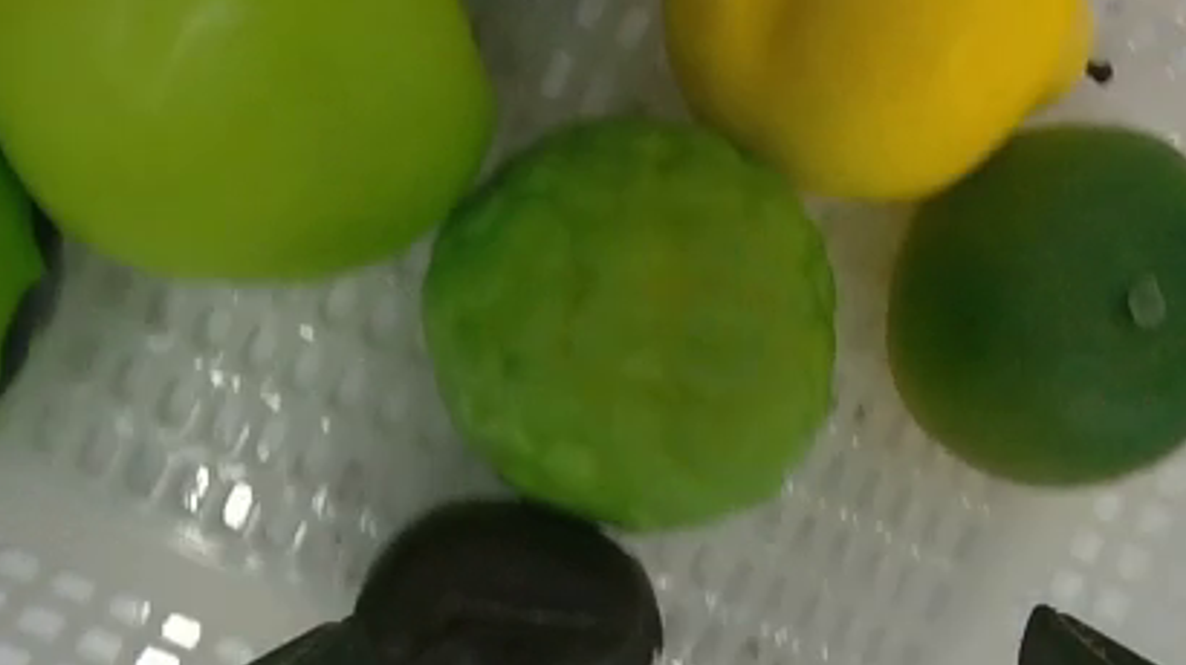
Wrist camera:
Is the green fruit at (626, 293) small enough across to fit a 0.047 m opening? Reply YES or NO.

NO

